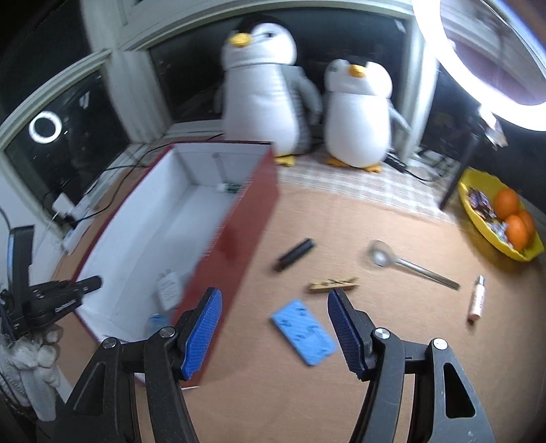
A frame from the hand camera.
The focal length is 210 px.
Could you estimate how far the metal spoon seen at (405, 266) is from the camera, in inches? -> 9.9
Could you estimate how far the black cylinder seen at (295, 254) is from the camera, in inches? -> 10.6
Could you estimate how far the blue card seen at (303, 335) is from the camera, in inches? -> 8.6
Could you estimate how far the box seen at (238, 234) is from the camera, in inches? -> 9.0
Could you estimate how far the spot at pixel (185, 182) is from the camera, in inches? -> 14.8
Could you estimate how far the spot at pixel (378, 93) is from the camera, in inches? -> 9.9
